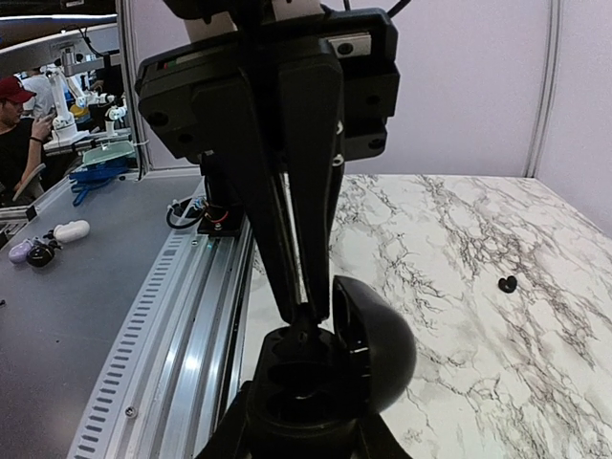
Q1. Camera distance of the surface at (x=508, y=371)? Tell me briefly.
A1. Around 26.4 centimetres.

Q2. From where the camera is, is the surface at (x=147, y=34) the more distant one compared to the surface at (x=196, y=33)? (Y/N)
A2. Y

Q3. I want to know how far the surface at (x=204, y=74) is from the camera. Tell me briefly.
A3. Maybe 9.7 centimetres.

Q4. So how much further back is the surface at (x=429, y=254) than the surface at (x=218, y=98), then? Tell me briefly.
A4. 35.2 centimetres behind.

Q5. how far away is the surface at (x=132, y=134) from the camera in this shot
Tell me briefly.
A5. 69.3 centimetres or so.

